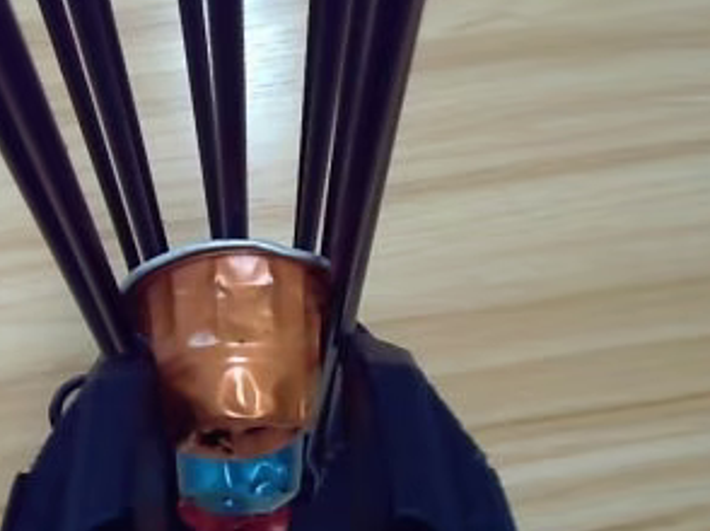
point (455, 377) camera depth (cm) = 25.5
viewer distance to point (706, 54) (cm) = 35.0
distance from camera to the orange capsule at (235, 346) (cm) = 10.0
camera-to-point (660, 426) distance (cm) = 25.6
point (706, 54) → the orange capsule at (235, 346) length (cm) = 31.5
